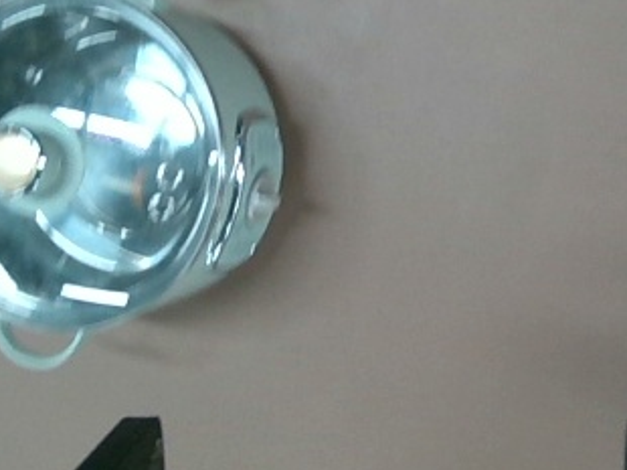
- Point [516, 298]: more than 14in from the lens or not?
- yes
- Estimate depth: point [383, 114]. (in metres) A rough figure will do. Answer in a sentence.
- The estimated depth of point [383, 114] from the camera is 0.65m.
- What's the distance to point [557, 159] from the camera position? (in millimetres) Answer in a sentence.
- Looking through the camera, point [557, 159] is about 612mm away.
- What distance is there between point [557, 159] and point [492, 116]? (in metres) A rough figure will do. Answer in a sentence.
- The direct distance between point [557, 159] and point [492, 116] works out to 0.06m.
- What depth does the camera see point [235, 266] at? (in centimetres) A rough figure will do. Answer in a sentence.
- From the viewpoint of this photo, point [235, 266] is 63cm away.
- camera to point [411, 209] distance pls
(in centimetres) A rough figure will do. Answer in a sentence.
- Along the camera's viewing axis, point [411, 209] is 65cm out.
